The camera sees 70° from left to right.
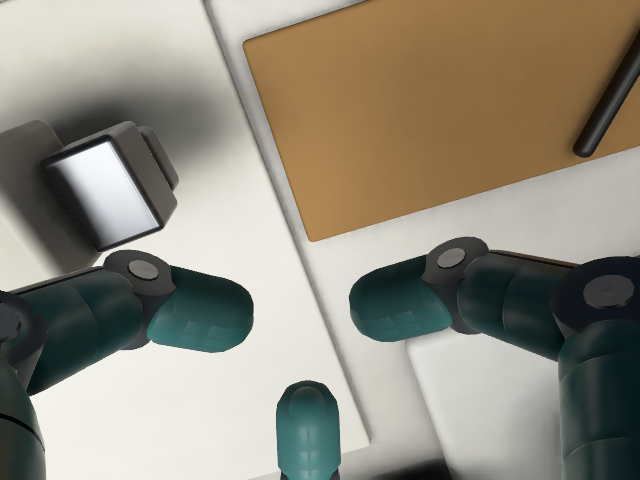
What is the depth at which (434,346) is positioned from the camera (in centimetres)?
31.5

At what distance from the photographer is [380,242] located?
29.3 cm

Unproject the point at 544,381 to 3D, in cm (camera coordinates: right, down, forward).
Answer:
(16.6, 10.5, 33.5)

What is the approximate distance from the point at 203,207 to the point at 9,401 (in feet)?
0.69

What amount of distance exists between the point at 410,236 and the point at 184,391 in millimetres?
194

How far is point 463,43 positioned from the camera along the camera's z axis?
0.23 metres

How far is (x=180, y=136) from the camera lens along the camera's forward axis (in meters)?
0.25

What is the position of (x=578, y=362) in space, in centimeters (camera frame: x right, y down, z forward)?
(3.8, 1.8, 6.6)

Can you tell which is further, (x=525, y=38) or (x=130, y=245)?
(x=130, y=245)

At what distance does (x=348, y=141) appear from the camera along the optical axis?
253 millimetres

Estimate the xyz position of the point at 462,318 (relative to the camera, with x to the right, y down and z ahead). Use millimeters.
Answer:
(32, 17, 100)

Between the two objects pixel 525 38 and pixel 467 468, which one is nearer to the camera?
pixel 525 38

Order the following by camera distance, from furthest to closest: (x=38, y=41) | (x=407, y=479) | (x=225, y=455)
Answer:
(x=407, y=479) → (x=225, y=455) → (x=38, y=41)

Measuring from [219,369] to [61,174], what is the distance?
0.645 feet

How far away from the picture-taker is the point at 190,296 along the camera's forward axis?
0.10m

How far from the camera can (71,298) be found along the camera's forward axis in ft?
0.27

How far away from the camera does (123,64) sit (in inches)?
9.07

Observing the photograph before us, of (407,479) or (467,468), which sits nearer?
(467,468)

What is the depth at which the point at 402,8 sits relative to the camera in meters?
0.23

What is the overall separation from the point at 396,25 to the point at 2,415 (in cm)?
23.0

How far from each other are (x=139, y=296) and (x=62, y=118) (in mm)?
193

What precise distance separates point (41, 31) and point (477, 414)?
36.9cm

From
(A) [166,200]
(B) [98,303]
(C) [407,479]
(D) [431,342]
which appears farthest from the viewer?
(C) [407,479]
